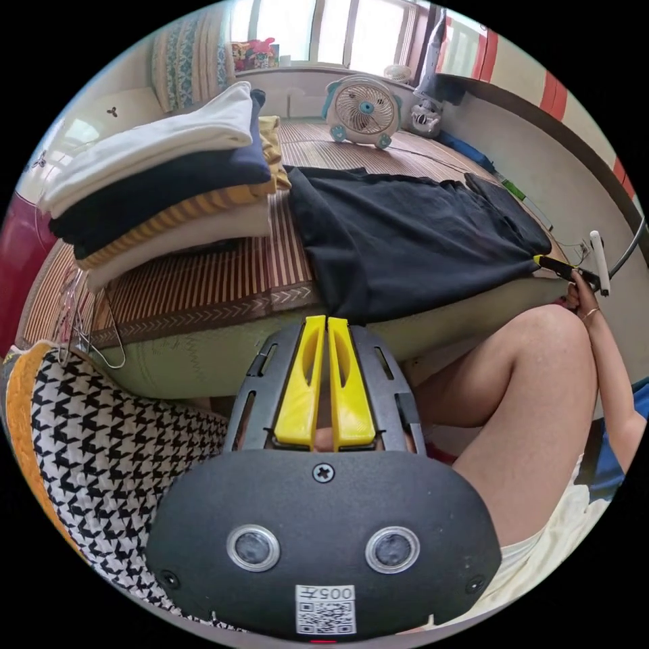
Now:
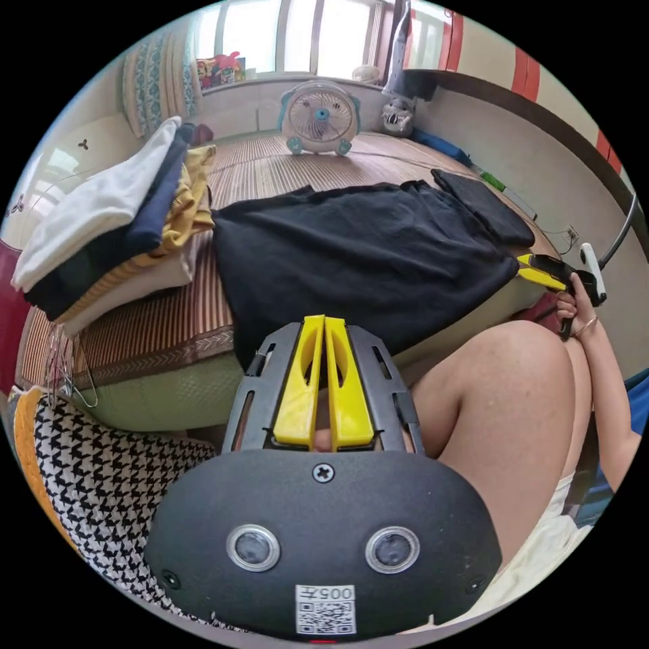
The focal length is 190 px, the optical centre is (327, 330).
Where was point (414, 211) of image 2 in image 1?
[452, 205]
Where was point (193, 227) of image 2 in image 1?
[277, 183]
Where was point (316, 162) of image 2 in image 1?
[359, 151]
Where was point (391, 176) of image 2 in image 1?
[429, 173]
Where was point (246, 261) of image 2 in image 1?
[325, 223]
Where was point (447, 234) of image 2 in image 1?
[480, 229]
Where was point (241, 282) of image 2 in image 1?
[323, 241]
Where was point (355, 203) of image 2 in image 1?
[403, 189]
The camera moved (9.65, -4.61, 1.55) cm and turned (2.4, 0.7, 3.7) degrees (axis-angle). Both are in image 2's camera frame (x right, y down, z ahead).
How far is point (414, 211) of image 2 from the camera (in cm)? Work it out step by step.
Match in image 1: (452, 205)
Lens distortion: too large to triangulate
Depth by eye ≈ 36.5 cm
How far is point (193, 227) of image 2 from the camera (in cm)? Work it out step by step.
Match in image 1: (277, 183)
Lens distortion: too large to triangulate
Depth by eye ≈ 20.2 cm
